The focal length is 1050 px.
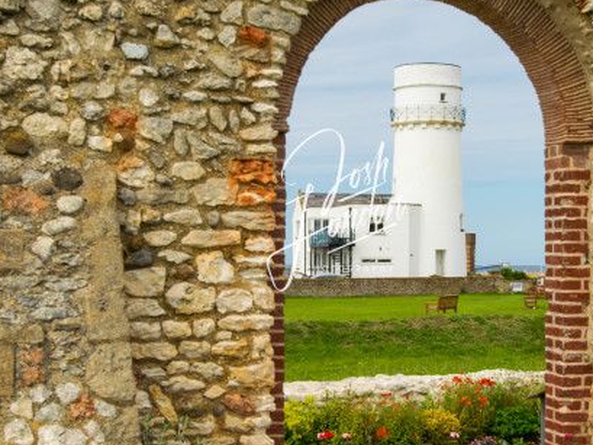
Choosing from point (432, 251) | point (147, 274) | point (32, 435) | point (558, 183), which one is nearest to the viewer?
point (32, 435)

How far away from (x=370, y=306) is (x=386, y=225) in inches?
332

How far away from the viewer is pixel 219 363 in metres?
5.64

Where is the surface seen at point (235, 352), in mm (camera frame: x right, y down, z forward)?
(-323, 696, 5657)

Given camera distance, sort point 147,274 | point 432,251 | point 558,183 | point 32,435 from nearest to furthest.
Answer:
1. point 32,435
2. point 147,274
3. point 558,183
4. point 432,251

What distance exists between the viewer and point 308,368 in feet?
51.7

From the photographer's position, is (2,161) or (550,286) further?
(550,286)

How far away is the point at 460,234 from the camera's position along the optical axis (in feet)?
102

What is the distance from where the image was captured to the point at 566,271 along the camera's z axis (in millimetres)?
6465

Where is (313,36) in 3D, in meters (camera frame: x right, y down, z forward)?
(0.10, -1.06, 6.00)

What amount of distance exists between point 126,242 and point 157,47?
1.05 metres

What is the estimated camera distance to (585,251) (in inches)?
254

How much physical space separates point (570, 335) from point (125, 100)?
3006 millimetres

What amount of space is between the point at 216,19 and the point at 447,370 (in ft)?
35.7

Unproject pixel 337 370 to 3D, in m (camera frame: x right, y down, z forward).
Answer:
(0.61, 2.21, 15.78)

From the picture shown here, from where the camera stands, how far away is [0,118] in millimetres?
5386

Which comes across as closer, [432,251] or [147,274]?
[147,274]

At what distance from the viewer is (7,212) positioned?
16.6 feet

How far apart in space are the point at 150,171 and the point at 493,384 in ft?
23.8

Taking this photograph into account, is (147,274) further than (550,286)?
No

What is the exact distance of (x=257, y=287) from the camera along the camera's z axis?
5696 mm

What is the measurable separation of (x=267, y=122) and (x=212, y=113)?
0.30 m

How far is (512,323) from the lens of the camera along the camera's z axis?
18820 millimetres
